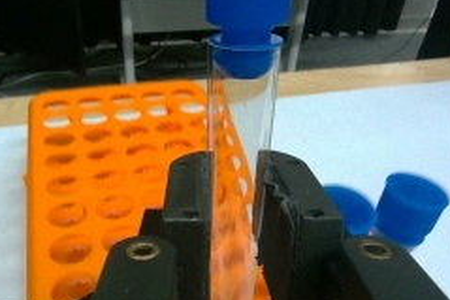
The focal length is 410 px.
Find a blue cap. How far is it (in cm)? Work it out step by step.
Pixel: (413, 202)
Endpoints: (383, 195), (435, 221)
Size in pixels = sqrt((435 - 383)^2 + (221 - 195)^2) = 58 px
Actual size: about 1.4 cm
Distance from the camera = focal length * actual size / size in pixels = 410 * 1.4 / 58 = 9.9 cm
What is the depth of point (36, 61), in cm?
184.9
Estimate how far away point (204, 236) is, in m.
0.078
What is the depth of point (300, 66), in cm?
207.5
